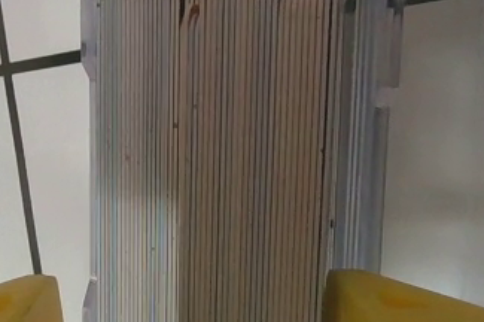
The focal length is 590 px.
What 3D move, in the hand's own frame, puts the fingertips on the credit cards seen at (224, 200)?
Should be 5mm right, 14mm up and 9mm forward.
